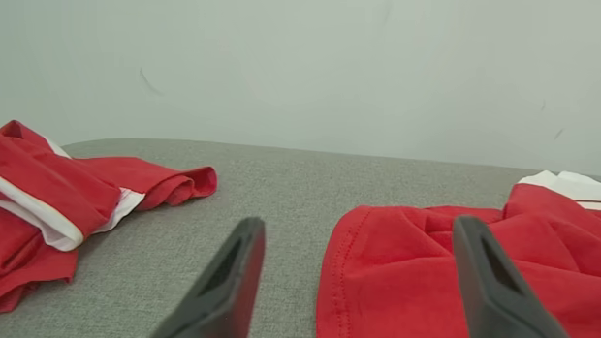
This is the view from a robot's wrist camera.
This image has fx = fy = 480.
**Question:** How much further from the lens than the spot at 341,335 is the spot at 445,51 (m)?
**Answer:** Something like 0.358 m.

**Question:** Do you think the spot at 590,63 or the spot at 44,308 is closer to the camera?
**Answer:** It looks like the spot at 44,308 is nearer.

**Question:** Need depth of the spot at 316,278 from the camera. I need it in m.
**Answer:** I'd say 0.277 m.

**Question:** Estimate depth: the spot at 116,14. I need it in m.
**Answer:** Depth: 0.608 m.

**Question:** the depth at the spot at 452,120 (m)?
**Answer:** 0.612 m or so.

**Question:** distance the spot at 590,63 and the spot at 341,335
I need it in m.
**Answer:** Roughly 0.534 m.

